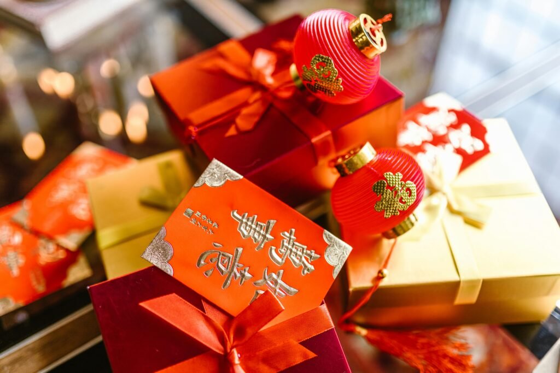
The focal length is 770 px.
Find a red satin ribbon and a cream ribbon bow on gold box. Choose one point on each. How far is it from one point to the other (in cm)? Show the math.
Red satin ribbon: pixel (258, 97), depth ≈ 57.6 cm
Cream ribbon bow on gold box: pixel (459, 211), depth ≈ 57.3 cm
Difference across the image ≈ 17.3 cm
Depth difference = 57.6 − 57.3 = 0.3 cm
Straight-line distance = √(difference across the image² + depth difference²) = √(17.3² + 0.3²) = 17.3 cm
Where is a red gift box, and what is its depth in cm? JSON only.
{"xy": [269, 115], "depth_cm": 57.3}
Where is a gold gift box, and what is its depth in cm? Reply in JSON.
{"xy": [134, 208], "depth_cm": 61.0}
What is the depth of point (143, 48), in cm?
77.8
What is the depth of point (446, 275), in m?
0.544
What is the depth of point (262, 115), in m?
0.571
